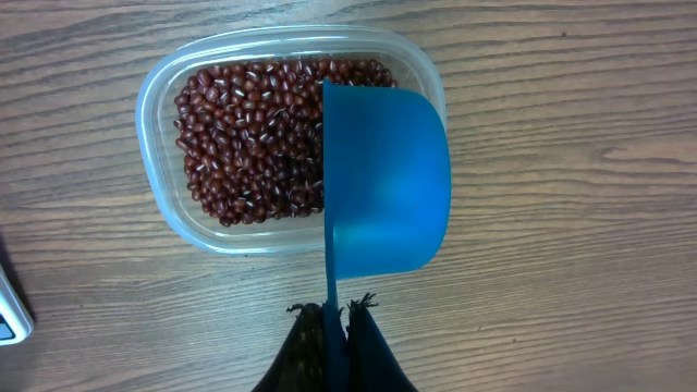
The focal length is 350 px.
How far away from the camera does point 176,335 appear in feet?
0.99

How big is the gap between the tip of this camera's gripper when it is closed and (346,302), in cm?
22.5

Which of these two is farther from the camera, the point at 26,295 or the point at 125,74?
the point at 26,295

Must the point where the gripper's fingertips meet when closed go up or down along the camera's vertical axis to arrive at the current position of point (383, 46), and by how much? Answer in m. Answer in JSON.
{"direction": "up", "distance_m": 0.109}

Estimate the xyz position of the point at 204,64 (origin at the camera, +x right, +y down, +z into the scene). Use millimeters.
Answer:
(-71, -65, 176)

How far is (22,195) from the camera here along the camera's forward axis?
24.7 cm

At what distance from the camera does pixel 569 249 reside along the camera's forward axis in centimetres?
32.0

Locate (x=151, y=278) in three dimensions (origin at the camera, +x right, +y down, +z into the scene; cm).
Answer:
(-15.5, 6.7, 28.2)

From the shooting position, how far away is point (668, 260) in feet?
1.11

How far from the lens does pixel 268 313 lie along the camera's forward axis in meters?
0.31

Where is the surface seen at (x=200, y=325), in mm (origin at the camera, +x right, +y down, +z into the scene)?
(-124, 112, 302)

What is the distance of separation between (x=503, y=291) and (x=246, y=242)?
24.6 centimetres

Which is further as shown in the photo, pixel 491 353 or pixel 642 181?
pixel 491 353

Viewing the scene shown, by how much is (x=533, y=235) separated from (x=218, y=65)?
0.28 metres

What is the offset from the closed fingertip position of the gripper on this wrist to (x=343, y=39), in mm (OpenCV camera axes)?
(-1, -110, 76)

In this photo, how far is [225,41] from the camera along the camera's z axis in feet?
0.55

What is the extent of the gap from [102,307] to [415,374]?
289 millimetres

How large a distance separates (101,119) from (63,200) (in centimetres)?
7.0

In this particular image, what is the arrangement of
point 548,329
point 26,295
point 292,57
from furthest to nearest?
point 548,329
point 26,295
point 292,57

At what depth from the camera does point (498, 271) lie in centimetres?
31.9

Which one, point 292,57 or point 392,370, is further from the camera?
point 292,57

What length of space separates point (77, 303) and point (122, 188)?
110mm

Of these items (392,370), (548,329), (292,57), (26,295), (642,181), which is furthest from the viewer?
(548,329)

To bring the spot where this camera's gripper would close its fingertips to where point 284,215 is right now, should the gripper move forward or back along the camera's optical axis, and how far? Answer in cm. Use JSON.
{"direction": "forward", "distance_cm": 12.1}

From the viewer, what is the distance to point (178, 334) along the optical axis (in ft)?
0.99

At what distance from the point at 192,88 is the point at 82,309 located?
0.735ft

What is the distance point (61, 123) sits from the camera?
9.23 inches
